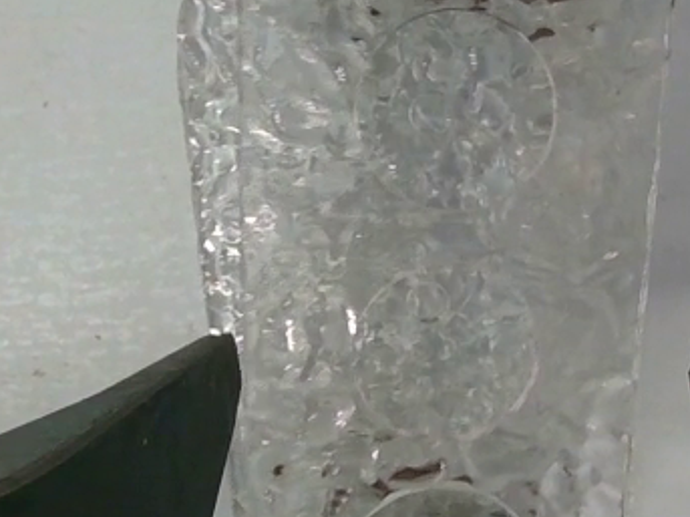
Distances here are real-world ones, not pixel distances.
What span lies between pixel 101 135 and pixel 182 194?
24 millimetres

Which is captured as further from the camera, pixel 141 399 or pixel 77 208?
pixel 77 208

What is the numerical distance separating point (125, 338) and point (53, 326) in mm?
19

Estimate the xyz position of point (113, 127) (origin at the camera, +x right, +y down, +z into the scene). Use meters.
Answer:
(-0.058, -0.033, 0.213)

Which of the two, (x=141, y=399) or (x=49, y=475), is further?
(x=141, y=399)

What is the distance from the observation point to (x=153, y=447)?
116 millimetres

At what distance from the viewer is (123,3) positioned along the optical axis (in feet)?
0.676

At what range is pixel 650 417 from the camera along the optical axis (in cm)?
22.1

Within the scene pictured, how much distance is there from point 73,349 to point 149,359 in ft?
0.066

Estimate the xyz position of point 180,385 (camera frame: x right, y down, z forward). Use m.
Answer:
(-0.025, 0.019, 0.125)

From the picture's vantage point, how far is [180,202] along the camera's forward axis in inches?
8.52

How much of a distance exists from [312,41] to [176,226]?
0.296 ft

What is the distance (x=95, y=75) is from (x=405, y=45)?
101 mm

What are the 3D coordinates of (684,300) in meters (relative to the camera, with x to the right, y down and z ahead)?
(0.097, 0.012, 0.214)

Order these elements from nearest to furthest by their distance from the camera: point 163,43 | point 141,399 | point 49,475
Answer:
point 49,475 < point 141,399 < point 163,43

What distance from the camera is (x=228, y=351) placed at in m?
0.150

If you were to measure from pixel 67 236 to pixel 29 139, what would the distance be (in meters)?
0.026

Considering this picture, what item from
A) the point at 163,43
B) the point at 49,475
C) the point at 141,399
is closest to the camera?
the point at 49,475

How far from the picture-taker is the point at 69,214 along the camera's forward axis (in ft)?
0.715

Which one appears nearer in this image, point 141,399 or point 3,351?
point 141,399

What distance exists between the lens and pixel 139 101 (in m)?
0.211

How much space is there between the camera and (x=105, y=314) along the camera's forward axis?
0.732ft

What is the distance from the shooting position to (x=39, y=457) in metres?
0.094
